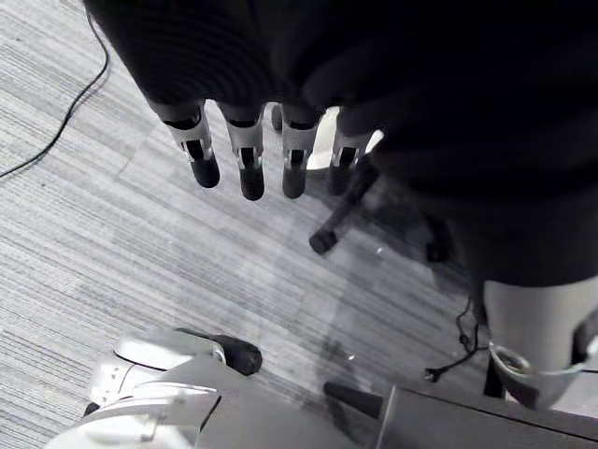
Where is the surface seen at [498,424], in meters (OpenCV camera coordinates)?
(0.190, 0.187, 0.277)

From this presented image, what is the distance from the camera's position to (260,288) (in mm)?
619

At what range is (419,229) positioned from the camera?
0.79 m

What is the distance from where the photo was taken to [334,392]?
1.984ft

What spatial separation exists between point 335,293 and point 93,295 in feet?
1.60

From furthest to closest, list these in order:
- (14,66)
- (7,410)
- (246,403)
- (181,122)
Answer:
1. (14,66)
2. (7,410)
3. (246,403)
4. (181,122)

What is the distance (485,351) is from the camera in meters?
0.76

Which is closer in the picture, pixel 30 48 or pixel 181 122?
pixel 181 122

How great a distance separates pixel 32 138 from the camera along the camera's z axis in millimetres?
552

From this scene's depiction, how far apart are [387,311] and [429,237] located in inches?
9.87

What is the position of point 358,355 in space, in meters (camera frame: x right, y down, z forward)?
(0.120, 0.280, 0.648)

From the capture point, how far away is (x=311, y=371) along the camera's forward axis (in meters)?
0.61

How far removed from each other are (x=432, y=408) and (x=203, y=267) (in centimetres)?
46.8

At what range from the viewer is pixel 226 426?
0.16 meters

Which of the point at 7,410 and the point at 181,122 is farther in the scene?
the point at 7,410

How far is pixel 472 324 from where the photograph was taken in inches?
29.98

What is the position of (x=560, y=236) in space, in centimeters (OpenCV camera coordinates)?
(4.7, 0.0, 5.2)

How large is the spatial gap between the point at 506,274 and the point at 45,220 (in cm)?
71.0

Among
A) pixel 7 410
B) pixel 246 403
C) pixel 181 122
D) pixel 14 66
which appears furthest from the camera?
pixel 14 66

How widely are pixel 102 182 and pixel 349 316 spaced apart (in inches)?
23.72

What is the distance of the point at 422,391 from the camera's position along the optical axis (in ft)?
1.26

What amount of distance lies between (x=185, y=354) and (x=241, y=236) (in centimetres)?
34.6
